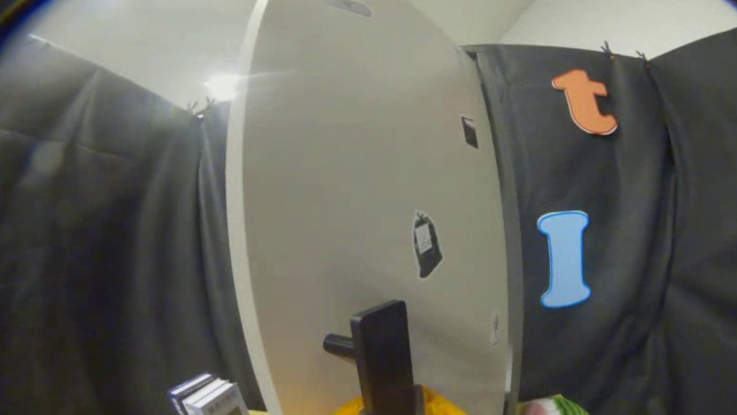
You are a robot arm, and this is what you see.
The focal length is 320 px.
Query: What depth would a depth sensor at the camera report for pixel <658, 185>, in cm? Format: JSON
Result: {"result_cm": 62.3}
Query: What depth would a depth sensor at the camera report for pixel <652, 410>, in cm? Format: JSON
Result: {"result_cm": 50.2}
Query: What depth would a depth sensor at the camera report for pixel <199, 274>, in cm? Format: JSON
Result: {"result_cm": 92.6}
Query: What depth would a depth sensor at the camera report for pixel <627, 363>, in cm? Format: JSON
Result: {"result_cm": 62.5}
Query: What depth would a depth sensor at the camera report for pixel <529, 296>, in cm? Format: JSON
Result: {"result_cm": 74.3}
Query: What depth would a depth sensor at the camera report for pixel <186, 171>, in cm? Format: JSON
Result: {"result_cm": 95.8}
Query: Taking 180 cm as the threshold, is pixel <172, 108> beyond it from the camera? Format: JSON
Result: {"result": false}
Query: Say how far pixel <186, 171> is from pixel <658, 185>. In cm, please. Format: JSON
Result: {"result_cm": 147.6}
